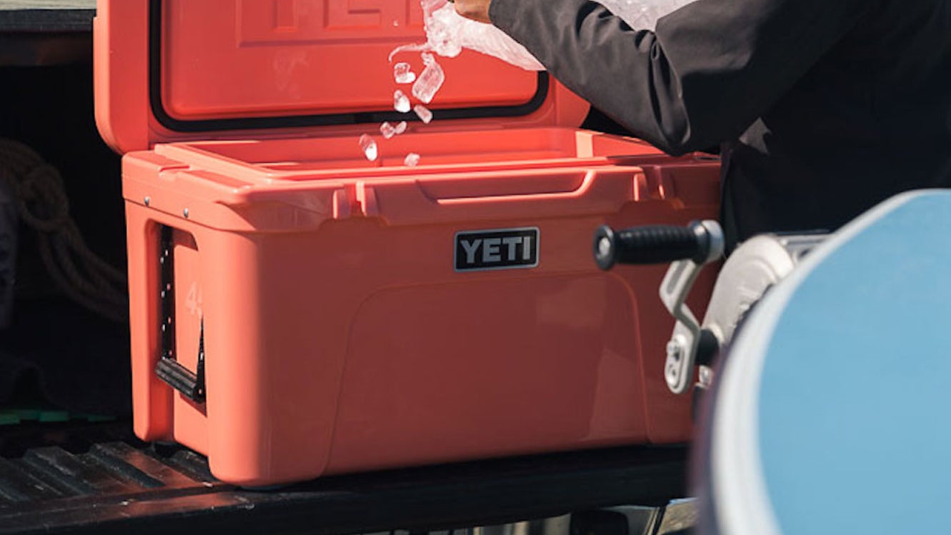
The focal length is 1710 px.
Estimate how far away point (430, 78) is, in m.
2.975
